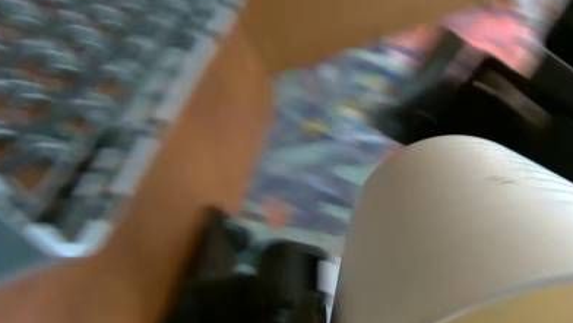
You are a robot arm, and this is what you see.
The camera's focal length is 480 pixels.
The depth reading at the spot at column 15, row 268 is 32.1 cm.
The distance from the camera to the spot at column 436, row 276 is 6.6 cm.
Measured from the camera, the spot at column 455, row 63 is 23.1 cm away.
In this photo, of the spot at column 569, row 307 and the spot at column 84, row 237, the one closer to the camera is the spot at column 569, row 307.
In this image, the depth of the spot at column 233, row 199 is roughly 70.5 cm.
